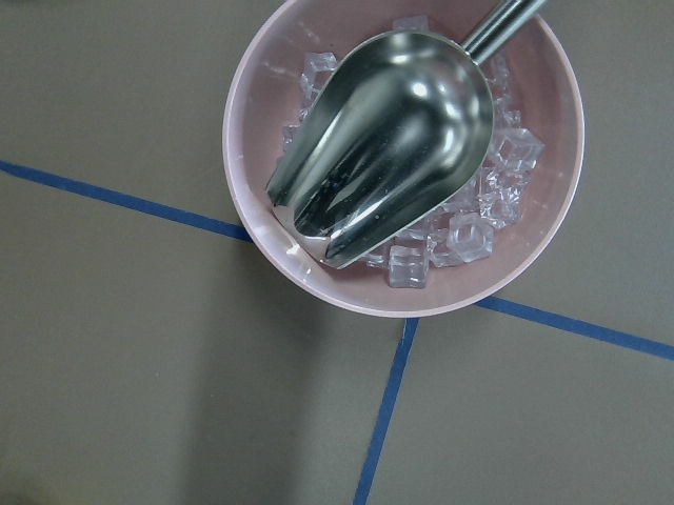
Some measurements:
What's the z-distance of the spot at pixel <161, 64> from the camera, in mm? Looks like 378 mm.
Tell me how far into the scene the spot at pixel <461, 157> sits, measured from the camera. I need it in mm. 275 mm from the camera.
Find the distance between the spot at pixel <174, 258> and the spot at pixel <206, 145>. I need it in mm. That's roughly 91 mm.
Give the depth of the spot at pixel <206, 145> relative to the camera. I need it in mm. Estimated at 377 mm.
